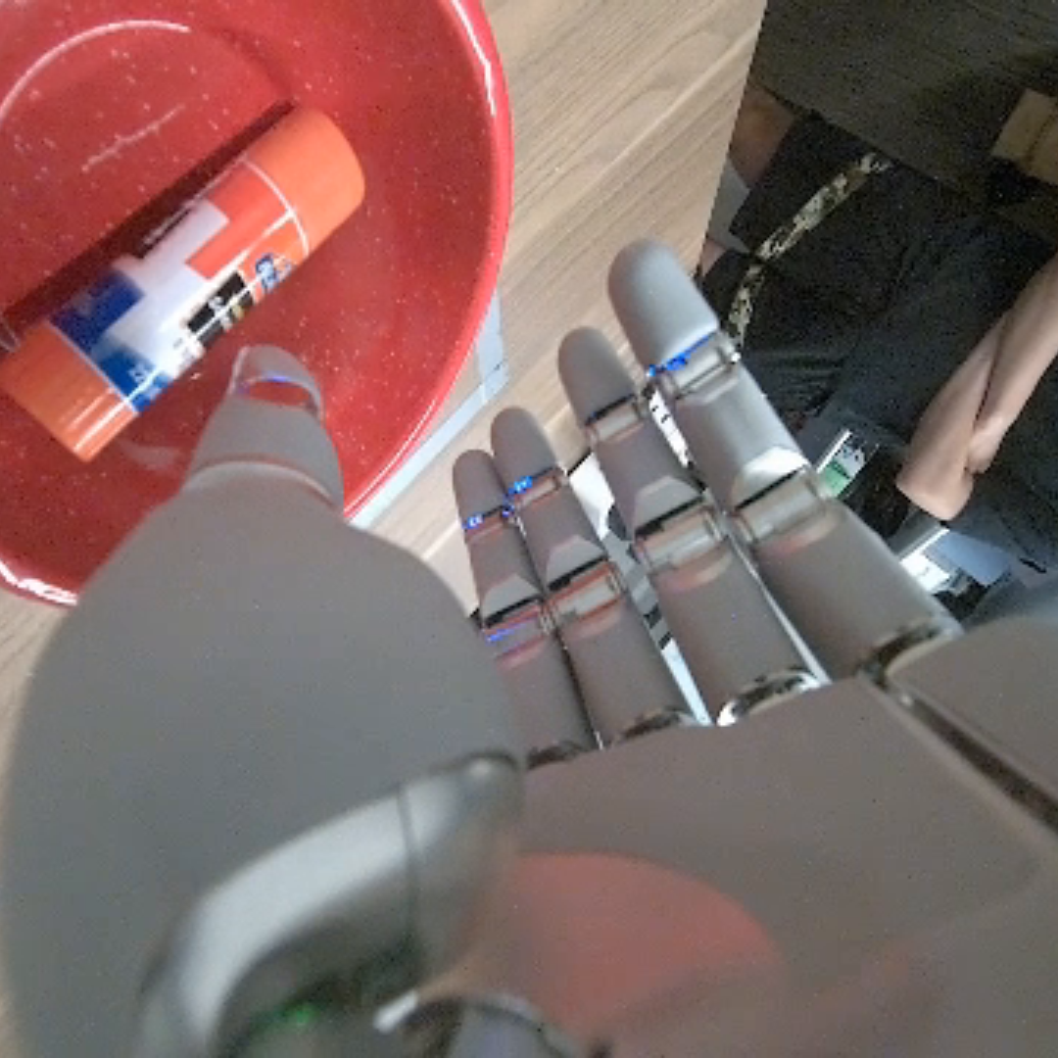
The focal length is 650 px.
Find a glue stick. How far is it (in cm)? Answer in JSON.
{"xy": [180, 280], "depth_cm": 16.1}
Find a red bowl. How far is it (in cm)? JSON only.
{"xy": [424, 177], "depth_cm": 19.4}
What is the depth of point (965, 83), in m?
1.199
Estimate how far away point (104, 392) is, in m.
0.156
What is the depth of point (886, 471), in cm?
184.1
